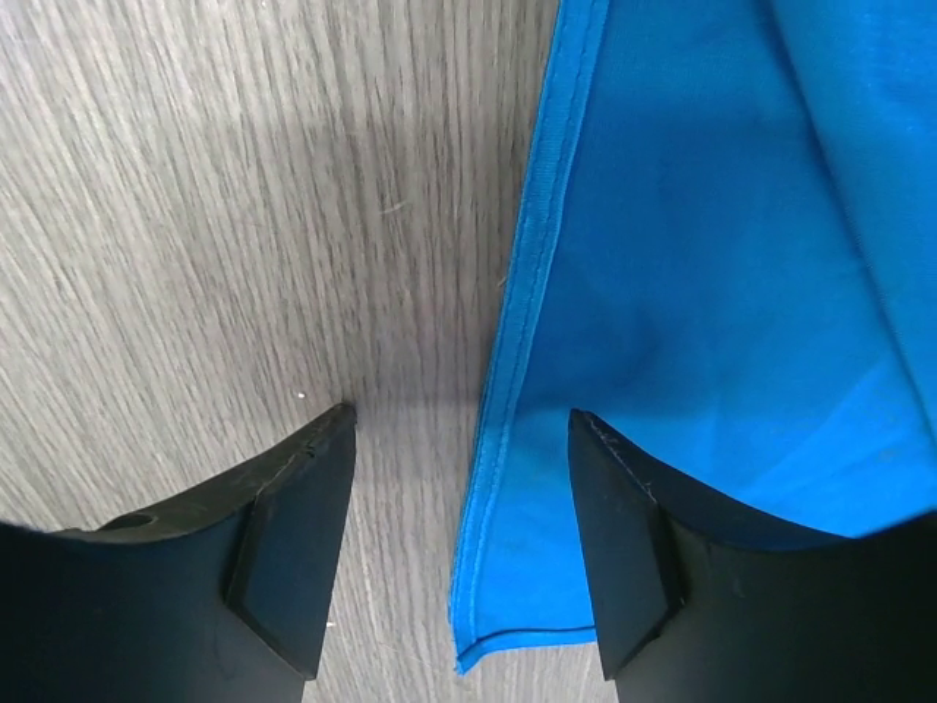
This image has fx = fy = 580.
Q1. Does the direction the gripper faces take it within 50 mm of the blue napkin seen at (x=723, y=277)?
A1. nope

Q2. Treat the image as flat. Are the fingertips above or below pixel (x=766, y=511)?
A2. above

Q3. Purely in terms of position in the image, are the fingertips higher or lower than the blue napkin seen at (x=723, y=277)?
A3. lower

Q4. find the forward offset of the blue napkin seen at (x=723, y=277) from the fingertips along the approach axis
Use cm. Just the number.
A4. 1.5

